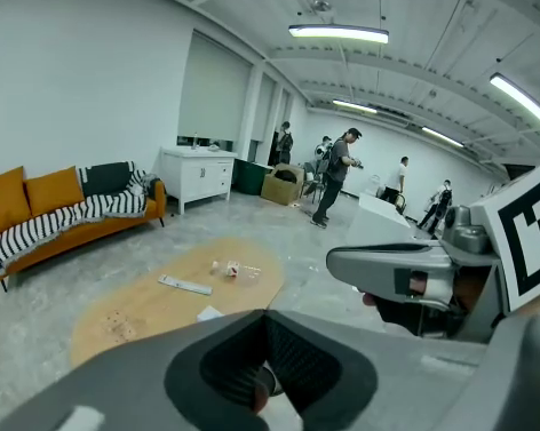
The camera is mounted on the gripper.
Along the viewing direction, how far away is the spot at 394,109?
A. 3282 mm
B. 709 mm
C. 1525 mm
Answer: A
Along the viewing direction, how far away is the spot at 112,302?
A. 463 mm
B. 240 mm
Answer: A
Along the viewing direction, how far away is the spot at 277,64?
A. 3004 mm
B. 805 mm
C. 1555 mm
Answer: A
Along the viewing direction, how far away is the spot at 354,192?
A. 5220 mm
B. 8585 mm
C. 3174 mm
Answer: A
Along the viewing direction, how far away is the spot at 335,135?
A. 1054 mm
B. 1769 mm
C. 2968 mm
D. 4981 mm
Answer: D
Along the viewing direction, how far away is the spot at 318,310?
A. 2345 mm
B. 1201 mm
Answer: B
